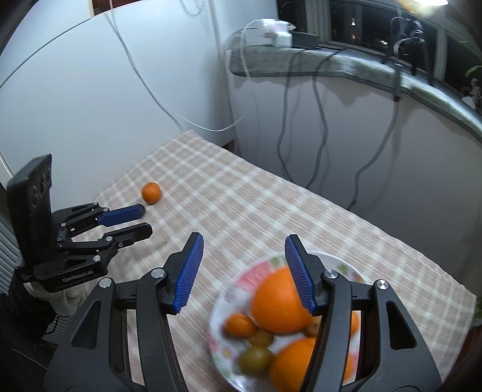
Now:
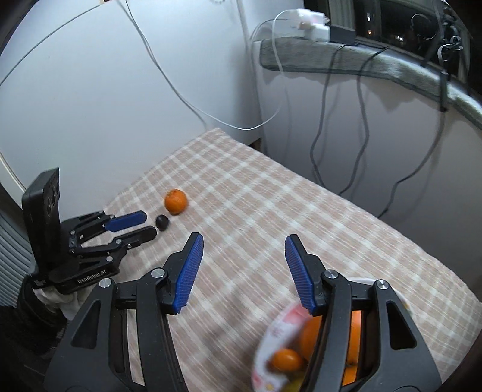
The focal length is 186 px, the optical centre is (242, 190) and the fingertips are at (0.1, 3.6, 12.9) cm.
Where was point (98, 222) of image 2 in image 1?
[91, 214]
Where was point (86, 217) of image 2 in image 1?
[79, 208]
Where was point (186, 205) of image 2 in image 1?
[160, 196]
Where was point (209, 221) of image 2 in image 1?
[179, 209]
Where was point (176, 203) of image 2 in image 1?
[151, 193]
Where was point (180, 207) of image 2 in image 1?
[155, 197]
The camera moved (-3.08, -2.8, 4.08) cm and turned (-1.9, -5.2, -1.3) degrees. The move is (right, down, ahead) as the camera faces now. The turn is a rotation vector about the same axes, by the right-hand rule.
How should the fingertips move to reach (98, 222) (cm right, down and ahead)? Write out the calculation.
In image 1: (91, 214)
Lens distortion: too large to triangulate
Depth by eye ≈ 18.3 cm
Right of the camera ≈ -18.6 cm
Down from the camera ≈ 4.1 cm
Offset = (right, down, depth) − fingertips = (-18.6, 4.1, 18.3) − (0.1, 3.6, 12.9) = (-18.7, 0.5, 5.4) cm
If I closed now, would that point be between the fingertips? no
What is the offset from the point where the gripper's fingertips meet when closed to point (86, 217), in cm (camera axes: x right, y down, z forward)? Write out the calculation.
In image 1: (79, 208)
Lens distortion: too large to triangulate
Depth by eye ≈ 18.8 cm
Right of the camera ≈ -21.8 cm
Down from the camera ≈ 3.7 cm
Offset = (right, down, depth) − fingertips = (-21.8, 3.7, 18.8) − (0.1, 3.6, 12.9) = (-21.9, 0.1, 5.9) cm
If I closed now, would that point be between the fingertips? no
